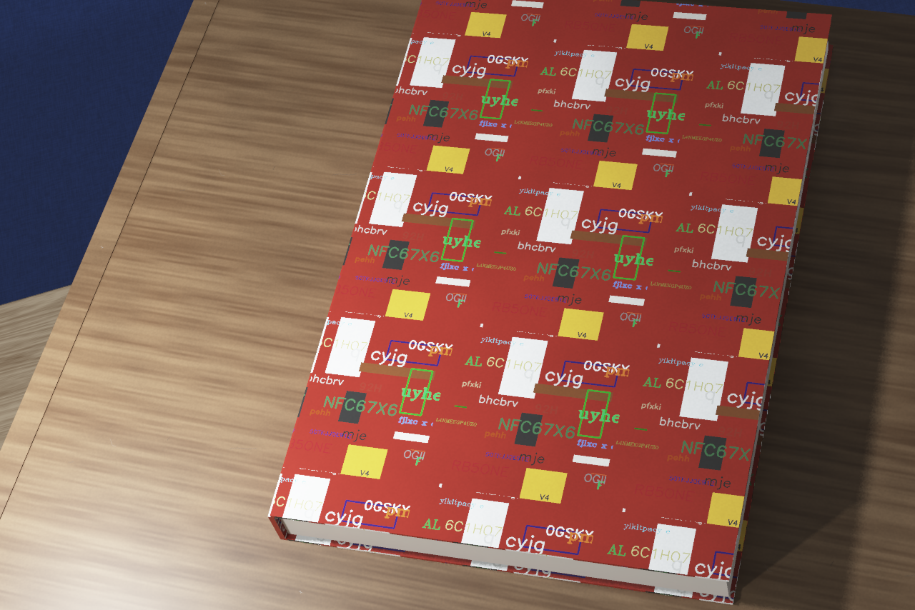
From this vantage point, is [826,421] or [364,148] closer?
[826,421]

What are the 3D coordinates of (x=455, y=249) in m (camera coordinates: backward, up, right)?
(-0.742, 0.019, -0.001)

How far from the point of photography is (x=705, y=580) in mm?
671

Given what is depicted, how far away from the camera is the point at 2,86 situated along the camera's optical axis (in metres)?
2.581

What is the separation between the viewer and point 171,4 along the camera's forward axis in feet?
8.536

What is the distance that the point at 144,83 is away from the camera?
2545 millimetres

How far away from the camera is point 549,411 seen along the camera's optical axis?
703 mm

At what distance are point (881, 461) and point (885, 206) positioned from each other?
0.098 meters

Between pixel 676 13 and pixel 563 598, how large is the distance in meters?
0.223

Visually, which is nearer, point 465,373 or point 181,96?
point 465,373

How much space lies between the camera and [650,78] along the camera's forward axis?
76.6 cm

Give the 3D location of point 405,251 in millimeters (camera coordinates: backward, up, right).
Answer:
(-745, 18, -18)

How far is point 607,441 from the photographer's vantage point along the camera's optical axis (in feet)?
2.276

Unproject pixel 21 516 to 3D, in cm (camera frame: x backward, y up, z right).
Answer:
(-73.9, -7.2, -14.9)

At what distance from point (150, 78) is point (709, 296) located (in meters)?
1.903

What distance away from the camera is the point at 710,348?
0.705 m

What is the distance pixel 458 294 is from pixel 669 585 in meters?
0.125

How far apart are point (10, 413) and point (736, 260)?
0.646m

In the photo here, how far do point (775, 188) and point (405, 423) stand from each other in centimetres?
14.9

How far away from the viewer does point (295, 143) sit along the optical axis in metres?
0.802
